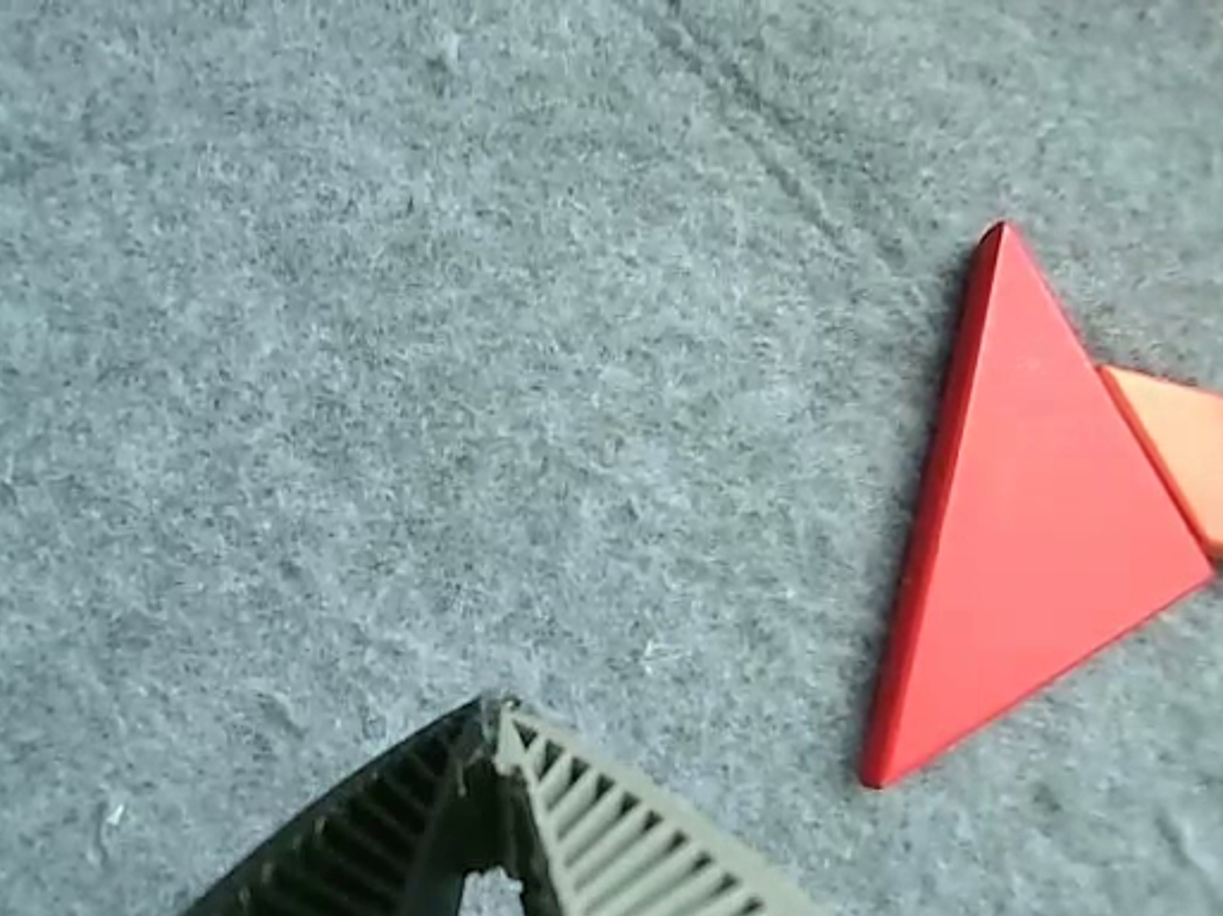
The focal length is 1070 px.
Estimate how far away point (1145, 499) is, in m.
0.17
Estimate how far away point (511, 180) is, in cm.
17.9
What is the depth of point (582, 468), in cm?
17.4
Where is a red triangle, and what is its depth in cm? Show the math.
Location: (1052, 537)
Opposite edges: (922, 501), (1210, 565)
Apparent size = sqrt((1210 - 922)^2 + (565 - 501)^2) = 295 px
Real size: about 4.8 cm
Depth = focal length * real size / apparent size = 1070 * 4.8 / 295 = 17.4 cm
